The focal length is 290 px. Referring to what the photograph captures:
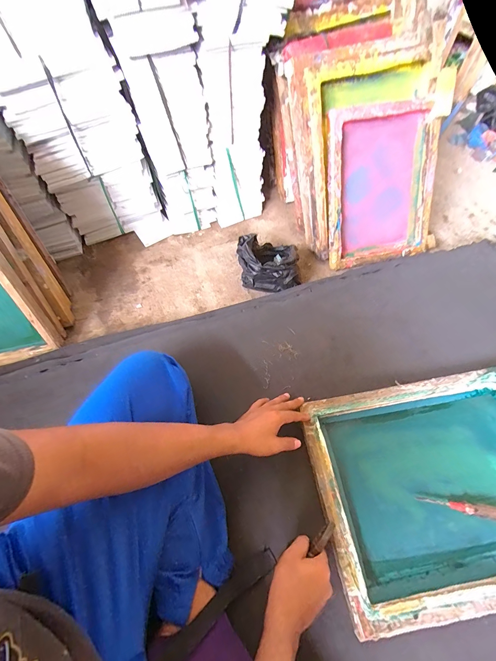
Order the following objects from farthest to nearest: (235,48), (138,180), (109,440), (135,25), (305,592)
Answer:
(138,180) → (235,48) → (135,25) → (305,592) → (109,440)

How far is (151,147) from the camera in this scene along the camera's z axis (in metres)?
0.840

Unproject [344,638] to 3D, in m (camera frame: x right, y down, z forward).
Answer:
(0.150, 0.481, 0.455)

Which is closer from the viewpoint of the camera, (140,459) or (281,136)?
(140,459)

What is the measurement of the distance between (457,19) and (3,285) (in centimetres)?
164.7

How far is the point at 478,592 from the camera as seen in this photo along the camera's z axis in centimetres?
45.1

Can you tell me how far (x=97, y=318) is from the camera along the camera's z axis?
0.825 meters

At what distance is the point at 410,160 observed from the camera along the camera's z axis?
0.767m

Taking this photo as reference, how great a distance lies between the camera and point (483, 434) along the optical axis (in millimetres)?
581

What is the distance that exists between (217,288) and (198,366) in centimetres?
27.7

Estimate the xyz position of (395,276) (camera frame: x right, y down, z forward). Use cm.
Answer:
(37.7, -13.7, 74.7)

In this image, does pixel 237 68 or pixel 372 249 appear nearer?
pixel 237 68

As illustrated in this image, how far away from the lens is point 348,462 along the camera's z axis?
585mm

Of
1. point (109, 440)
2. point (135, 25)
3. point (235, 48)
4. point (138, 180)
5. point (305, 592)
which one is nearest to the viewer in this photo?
point (109, 440)

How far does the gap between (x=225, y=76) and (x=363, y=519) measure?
95.8 centimetres

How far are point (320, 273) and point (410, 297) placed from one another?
0.821ft

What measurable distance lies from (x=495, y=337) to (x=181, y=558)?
2.680 ft

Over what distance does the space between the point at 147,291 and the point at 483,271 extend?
908 mm

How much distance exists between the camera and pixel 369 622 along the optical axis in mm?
436

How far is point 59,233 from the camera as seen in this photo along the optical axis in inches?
35.44

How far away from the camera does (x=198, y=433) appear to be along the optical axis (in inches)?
18.28

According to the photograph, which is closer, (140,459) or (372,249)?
(140,459)

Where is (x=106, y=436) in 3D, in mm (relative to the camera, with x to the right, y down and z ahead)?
(-183, 137, 377)
